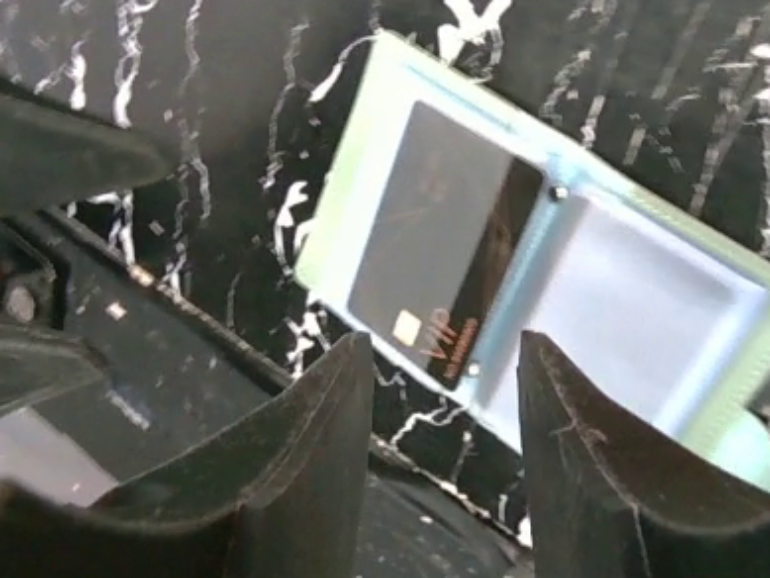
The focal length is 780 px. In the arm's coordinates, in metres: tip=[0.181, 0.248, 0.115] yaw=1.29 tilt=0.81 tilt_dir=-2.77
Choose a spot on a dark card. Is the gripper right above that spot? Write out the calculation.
Dark card: at (458, 200)
Where the gripper would land: (619, 251)
Offset right in the picture: about -0.055 m
Offset up in the picture: about 0.009 m
Picture right, in the arm's axes = (cos(yaw), sin(yaw)) = (cos(1.29), sin(1.29)) = (0.277, 0.961)
Picture up, in the arm's axes = (-sin(yaw), cos(yaw)) = (-0.961, 0.277)
Move = offset right * picture right + offset up * picture up = -0.055 * (0.277, 0.961) + 0.009 * (-0.961, 0.277) = (-0.024, -0.050) m
New position = tip + move = (0.181, 0.248) + (-0.024, -0.050) = (0.157, 0.198) m
Distance to move = sqrt((-0.024)^2 + (-0.050)^2) = 0.055 m
Lined up (within 0.02 m)? 0.055 >= 0.02, so no
